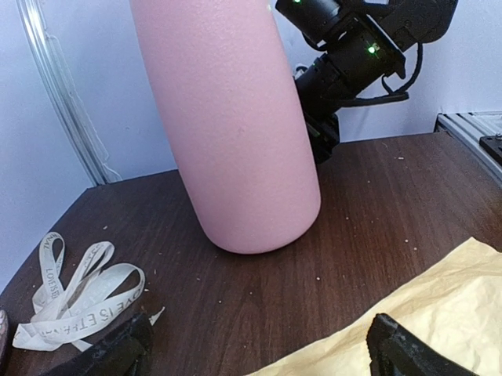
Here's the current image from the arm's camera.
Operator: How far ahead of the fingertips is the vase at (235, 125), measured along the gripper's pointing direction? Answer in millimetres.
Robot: about 111 mm
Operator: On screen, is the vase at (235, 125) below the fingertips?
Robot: no
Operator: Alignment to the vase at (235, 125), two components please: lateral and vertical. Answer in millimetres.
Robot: left by 17 mm, up by 59 mm
